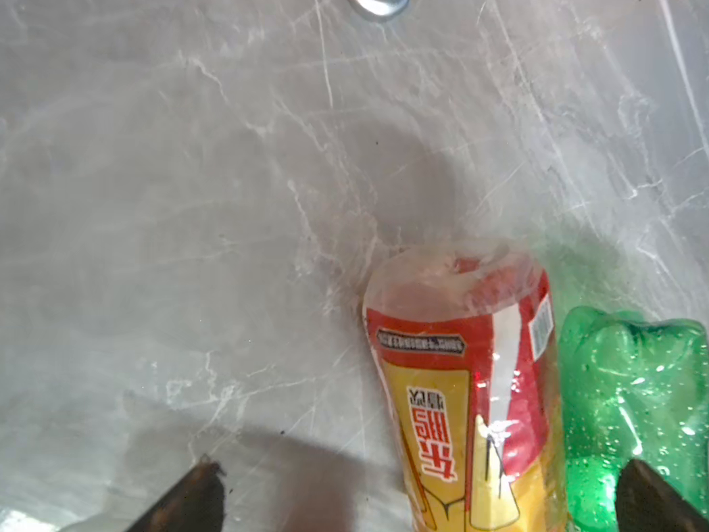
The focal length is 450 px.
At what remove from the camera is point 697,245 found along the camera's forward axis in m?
0.24

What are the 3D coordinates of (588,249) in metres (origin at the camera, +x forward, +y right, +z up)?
(0.219, 0.121, 0.008)

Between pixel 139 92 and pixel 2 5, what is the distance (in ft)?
0.16

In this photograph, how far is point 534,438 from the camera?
0.14 metres

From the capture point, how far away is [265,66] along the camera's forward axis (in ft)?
0.62

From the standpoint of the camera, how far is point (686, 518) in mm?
73

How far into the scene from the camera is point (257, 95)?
189 millimetres

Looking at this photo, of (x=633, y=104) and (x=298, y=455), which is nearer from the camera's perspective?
(x=298, y=455)

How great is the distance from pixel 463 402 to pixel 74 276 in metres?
0.14

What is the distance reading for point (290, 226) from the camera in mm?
189

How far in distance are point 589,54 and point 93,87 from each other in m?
0.23

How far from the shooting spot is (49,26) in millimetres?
175

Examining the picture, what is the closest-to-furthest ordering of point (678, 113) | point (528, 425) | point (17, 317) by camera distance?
point (528, 425) → point (17, 317) → point (678, 113)

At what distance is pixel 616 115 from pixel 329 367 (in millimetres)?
196

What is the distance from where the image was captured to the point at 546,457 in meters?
0.14

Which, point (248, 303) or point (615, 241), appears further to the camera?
point (615, 241)

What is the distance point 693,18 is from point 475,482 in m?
0.29

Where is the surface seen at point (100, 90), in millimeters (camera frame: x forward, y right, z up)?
(177, -91, 60)

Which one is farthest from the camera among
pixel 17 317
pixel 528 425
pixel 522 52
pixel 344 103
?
pixel 522 52

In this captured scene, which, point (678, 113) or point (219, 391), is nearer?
point (219, 391)

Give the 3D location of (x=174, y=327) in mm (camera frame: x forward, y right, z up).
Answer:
(178, -63, -20)

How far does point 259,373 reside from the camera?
18.4 centimetres

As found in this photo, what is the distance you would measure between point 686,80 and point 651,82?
0.096ft
